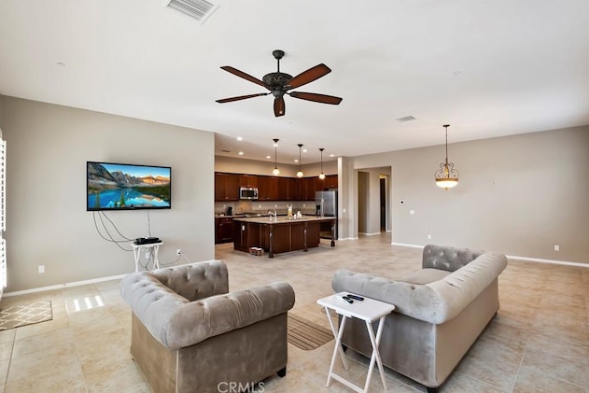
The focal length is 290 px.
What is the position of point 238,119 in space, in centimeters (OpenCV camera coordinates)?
(-103, -143, 530)

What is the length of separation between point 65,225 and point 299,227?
198 inches

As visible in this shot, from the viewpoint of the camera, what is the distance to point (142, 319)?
6.01 ft

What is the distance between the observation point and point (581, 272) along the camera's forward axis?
5.49 metres

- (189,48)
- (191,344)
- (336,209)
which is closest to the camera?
(191,344)

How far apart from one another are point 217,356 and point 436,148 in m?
7.89

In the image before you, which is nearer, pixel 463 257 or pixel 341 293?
pixel 341 293

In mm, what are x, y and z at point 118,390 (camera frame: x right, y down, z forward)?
(-1294, 1424, 2099)

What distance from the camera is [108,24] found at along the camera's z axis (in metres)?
2.46

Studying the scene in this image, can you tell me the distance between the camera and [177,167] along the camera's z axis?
18.8 feet

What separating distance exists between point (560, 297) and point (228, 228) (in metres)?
8.07

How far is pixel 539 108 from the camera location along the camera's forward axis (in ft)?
15.6

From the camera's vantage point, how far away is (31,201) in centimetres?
424

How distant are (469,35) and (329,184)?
8.60m

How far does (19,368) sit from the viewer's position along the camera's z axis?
237cm

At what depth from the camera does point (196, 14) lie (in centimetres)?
232

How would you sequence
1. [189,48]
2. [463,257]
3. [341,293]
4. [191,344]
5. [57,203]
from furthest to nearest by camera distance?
[57,203] > [463,257] > [189,48] > [341,293] > [191,344]

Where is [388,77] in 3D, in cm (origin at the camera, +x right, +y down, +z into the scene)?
(116, -146, 355)

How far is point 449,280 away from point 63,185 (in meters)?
5.40

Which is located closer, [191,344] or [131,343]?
[191,344]

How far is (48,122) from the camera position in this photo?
4.38m

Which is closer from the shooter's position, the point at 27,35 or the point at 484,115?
the point at 27,35

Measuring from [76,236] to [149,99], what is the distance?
2.52 m
